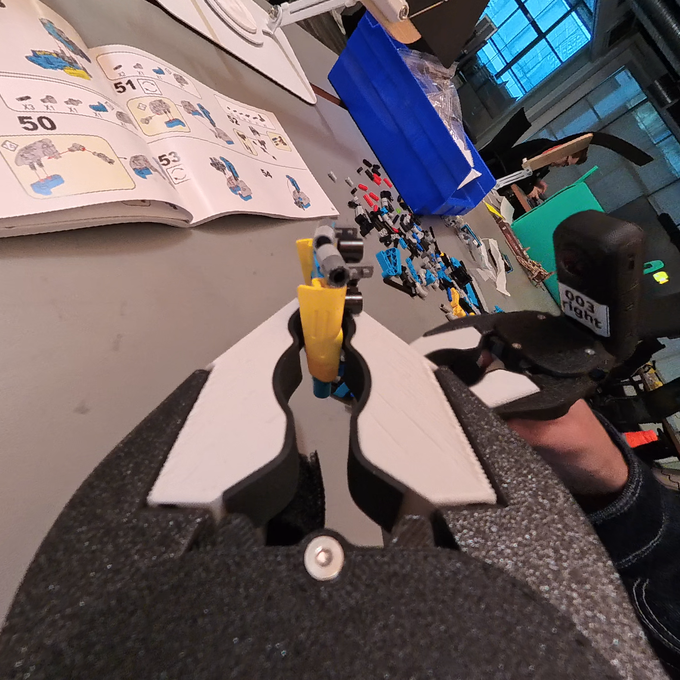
The range from the camera to pixel 54,333 is 13.3 cm.
Between the blue bin seen at 407,135 and pixel 279,72, the distance is 19.6 cm.
The grey table seen at 49,345 lies at roughly 13.1 cm from the camera.
Of the blue bin seen at 407,135 and pixel 36,184, the one in front from the camera's view is pixel 36,184.
As far as I can tell, pixel 610,140 is 133.7 cm from the camera.
The depth of the open instruction booklet seen at 72,135 is 15.0 cm.
